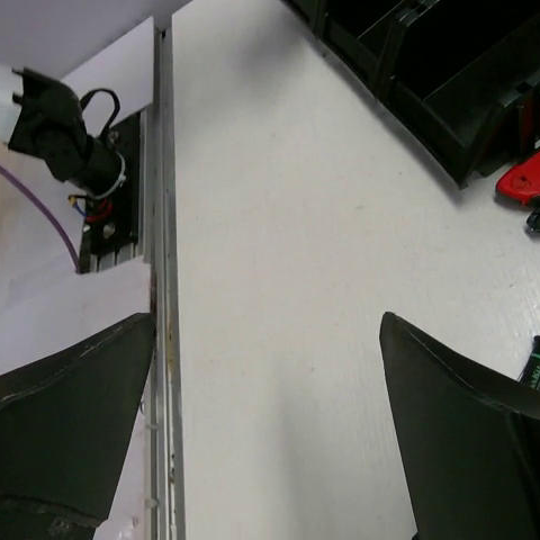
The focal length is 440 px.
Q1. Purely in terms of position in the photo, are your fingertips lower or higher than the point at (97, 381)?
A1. Higher.

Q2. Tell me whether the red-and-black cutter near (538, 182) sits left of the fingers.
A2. No.

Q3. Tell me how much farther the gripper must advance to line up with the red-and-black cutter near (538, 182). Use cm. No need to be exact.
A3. 16

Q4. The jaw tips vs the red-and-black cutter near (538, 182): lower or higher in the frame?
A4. Lower.

